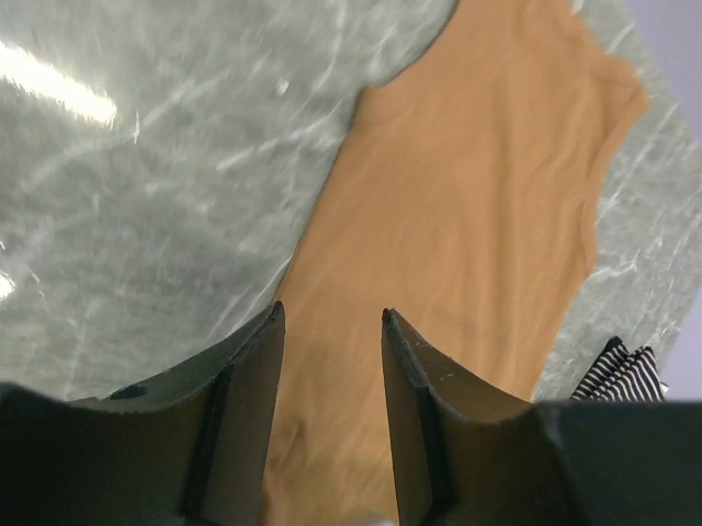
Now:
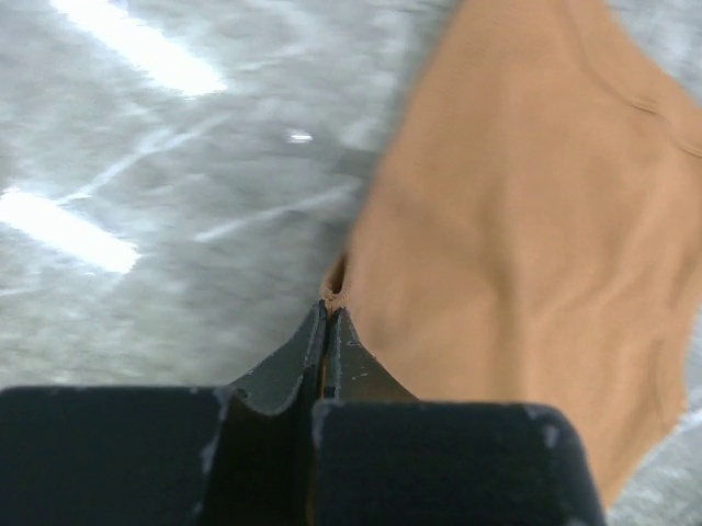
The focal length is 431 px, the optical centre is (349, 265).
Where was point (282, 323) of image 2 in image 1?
[282, 234]
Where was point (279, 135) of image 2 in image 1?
[269, 86]
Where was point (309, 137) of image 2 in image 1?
[290, 86]
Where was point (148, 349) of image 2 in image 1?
[184, 261]
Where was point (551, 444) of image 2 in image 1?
on the gripper
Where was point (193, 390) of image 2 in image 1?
on the gripper
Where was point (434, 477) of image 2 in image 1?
on the gripper
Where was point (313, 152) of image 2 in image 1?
[293, 98]
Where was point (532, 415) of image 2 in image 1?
on the gripper
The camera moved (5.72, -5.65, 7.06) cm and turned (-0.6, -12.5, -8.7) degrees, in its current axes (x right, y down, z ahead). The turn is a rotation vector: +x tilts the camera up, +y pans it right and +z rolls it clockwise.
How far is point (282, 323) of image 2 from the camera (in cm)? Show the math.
Same point in image 1: (282, 234)
Lens distortion: small
Corrected for the turn = (282, 234) rotated by (0.6, 12.5, 8.7) degrees = (382, 227)
Disparity in x = 382 - 282 = 100 px
Pixels from centre = 382 - 349 = 33 px
Depth = (focal length * move right - pixels from centre * move ahead) / disparity = (431 * 5.72 - 33 * 7.06) / 100 = (2465.32 - 232.98) / 100 = 2232.34 / 100 = 22.3 cm
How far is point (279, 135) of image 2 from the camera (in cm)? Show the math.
Same point in image 1: (269, 86)
Lens distortion: small
Corrected for the turn = (269, 86) rotated by (0.6, 12.5, 8.7) degrees = (392, 80)
Disparity in x = 392 - 279 = 113 px
Pixels from centre = 392 - 349 = 43 px
Depth = (focal length * move right - pixels from centre * move ahead) / disparity = (431 * 5.72 - 43 * 7.06) / 113 = (2465.32 - 303.58) / 113 = 2161.74 / 113 = 19.1 cm
